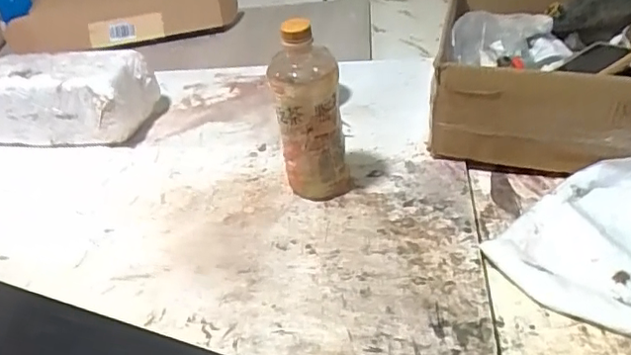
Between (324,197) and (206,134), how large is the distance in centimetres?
26.2

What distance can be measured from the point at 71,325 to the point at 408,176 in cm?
39.5

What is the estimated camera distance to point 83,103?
79.9 cm

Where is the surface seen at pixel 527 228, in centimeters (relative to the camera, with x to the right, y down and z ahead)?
(22.0, 5.3, 59.2)

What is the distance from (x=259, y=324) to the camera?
52.0 centimetres

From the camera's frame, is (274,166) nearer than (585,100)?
No

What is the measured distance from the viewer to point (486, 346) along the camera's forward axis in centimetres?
47.0

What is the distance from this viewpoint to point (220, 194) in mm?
705

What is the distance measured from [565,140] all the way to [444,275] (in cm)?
22.6

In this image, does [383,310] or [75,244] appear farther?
[75,244]

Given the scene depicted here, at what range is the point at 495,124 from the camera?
0.648 meters

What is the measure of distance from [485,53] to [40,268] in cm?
56.3

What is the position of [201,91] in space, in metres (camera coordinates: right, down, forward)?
(-0.196, -0.148, 0.975)

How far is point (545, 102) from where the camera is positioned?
2.005ft

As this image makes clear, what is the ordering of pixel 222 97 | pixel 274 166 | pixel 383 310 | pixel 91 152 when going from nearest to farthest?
pixel 383 310 → pixel 274 166 → pixel 91 152 → pixel 222 97

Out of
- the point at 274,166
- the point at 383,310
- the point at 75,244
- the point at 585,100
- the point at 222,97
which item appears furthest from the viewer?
the point at 222,97

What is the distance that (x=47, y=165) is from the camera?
2.748 ft

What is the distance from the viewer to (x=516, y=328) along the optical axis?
0.500 m

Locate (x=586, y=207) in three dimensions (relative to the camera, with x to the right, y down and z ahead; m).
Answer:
(0.285, 0.031, 0.599)

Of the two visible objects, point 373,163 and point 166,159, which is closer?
point 373,163

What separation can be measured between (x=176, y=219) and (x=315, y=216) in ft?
0.550

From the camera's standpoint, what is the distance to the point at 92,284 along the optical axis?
0.611 meters

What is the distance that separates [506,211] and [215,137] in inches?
16.56
